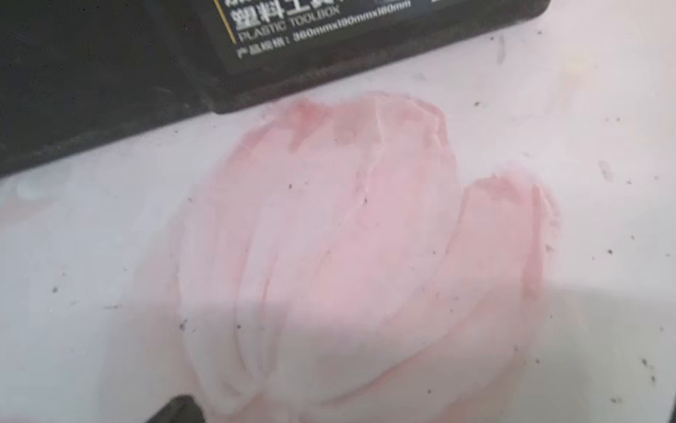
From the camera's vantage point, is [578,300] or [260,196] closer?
[578,300]

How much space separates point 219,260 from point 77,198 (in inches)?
2.01

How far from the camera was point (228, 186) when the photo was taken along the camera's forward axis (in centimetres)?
16.5

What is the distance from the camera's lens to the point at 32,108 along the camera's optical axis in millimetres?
149

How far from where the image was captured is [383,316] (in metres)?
0.141

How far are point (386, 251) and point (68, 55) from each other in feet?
0.310

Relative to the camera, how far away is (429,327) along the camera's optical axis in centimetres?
13.7

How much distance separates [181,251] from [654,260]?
0.140 meters

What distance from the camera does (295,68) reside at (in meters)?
0.157

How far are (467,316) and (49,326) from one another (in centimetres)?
11.3

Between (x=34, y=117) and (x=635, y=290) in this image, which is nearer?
(x=635, y=290)

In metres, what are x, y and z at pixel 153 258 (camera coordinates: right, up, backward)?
(-0.051, -0.011, -0.159)

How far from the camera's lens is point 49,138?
6.38 inches

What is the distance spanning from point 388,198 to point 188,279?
0.060 m

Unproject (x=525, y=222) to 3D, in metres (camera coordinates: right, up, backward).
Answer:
(0.058, -0.003, -0.144)

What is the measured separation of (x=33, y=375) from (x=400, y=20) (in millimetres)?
134

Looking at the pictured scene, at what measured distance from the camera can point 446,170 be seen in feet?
0.510

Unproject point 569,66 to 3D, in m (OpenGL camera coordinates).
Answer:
(0.086, 0.050, -0.164)

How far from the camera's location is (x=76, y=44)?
0.434 feet

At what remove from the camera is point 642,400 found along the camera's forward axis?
12.0cm

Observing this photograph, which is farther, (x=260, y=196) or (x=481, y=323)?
(x=260, y=196)
